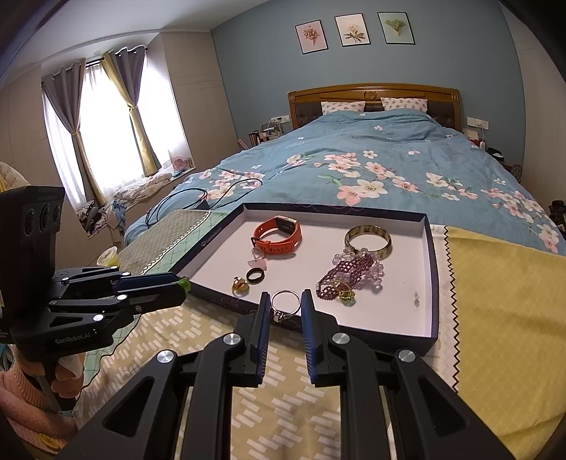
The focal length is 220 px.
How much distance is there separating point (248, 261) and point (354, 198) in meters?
0.342

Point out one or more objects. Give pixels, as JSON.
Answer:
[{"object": "silver ring", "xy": [285, 303]}]

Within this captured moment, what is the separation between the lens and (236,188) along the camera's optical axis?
868mm

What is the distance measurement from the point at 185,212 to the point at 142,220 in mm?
614

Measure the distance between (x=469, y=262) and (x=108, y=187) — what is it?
2.729m

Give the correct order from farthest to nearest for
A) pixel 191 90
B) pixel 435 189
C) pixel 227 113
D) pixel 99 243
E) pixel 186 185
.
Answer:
pixel 227 113 → pixel 191 90 → pixel 99 243 → pixel 186 185 → pixel 435 189

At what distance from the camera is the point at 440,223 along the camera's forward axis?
1.244 ft

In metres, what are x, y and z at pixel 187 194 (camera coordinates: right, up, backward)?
(-0.429, 0.224, -0.879)

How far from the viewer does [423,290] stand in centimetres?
19.0

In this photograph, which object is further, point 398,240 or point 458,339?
point 398,240

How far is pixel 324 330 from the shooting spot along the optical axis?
88 mm

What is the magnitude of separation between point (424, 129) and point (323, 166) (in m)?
1.212

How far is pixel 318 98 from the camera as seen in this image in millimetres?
1865

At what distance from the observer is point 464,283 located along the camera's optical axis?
178 millimetres

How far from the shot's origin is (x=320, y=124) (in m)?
1.624

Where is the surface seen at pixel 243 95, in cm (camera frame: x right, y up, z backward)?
(-53.0, 193.5, -230.1)

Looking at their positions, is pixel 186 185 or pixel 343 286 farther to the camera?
pixel 186 185

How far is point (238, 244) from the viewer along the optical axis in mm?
326
